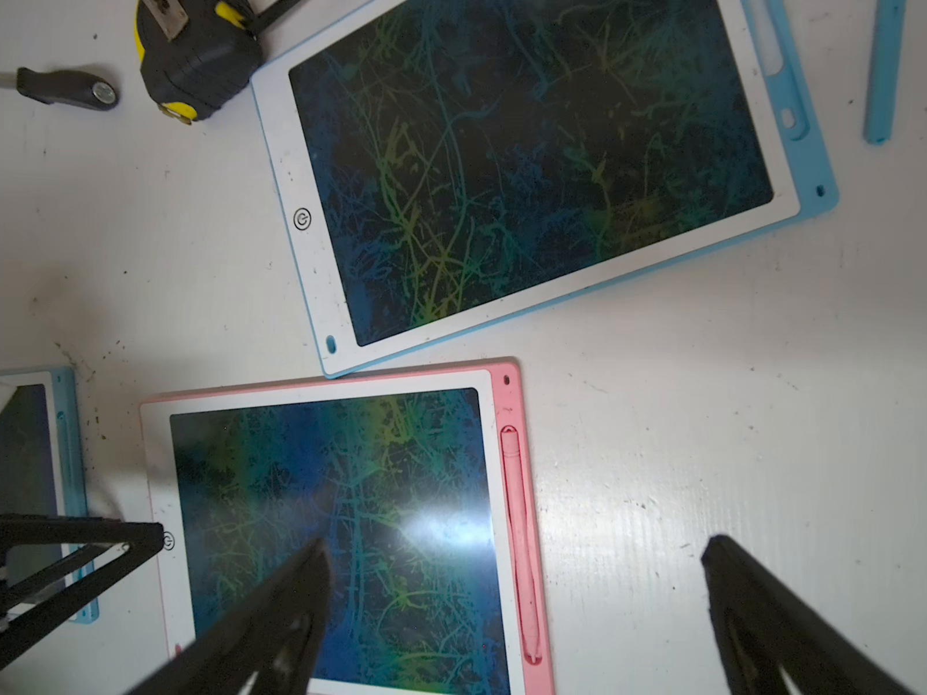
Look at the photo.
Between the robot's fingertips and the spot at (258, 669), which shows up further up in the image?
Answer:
The robot's fingertips are further up in the image.
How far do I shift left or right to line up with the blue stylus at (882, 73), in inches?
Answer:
The side-to-side move that centers the gripper on the blue stylus at (882, 73) is 6.3 inches to the right.
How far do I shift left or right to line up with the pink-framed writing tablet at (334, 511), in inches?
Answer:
The side-to-side move that centers the gripper on the pink-framed writing tablet at (334, 511) is 4.2 inches to the left.
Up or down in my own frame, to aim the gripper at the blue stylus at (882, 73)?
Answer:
In the gripper's own frame, pointing straight at the blue stylus at (882, 73) requires the gripper to move up.
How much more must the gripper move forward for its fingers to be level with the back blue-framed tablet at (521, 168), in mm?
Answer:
The along-axis distance from the fingertips to the back blue-framed tablet at (521, 168) works out to 161 millimetres.
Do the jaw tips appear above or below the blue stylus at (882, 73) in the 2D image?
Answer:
In the 2D image, the jaw tips are below the blue stylus at (882, 73).
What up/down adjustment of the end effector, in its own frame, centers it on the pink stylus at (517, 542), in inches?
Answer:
The up/down move of the end effector in its own frame that lines it up with the pink stylus at (517, 542) is 3.8 inches down.
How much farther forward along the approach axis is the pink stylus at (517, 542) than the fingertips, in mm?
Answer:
Moving straight along its axis, the tool tip reaches the level of the pink stylus at (517, 542) after 82 millimetres.
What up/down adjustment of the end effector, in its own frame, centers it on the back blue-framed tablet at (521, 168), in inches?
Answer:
The up/down move of the end effector in its own frame that lines it up with the back blue-framed tablet at (521, 168) is 2.9 inches up.
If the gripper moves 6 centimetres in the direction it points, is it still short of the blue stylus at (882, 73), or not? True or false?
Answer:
True.
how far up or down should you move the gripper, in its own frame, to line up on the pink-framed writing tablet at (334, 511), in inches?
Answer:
In the tool frame, the vertical correction needed to align with the pink-framed writing tablet at (334, 511) is 4.1 inches down.
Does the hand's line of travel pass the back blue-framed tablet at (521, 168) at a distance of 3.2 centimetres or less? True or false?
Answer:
False.
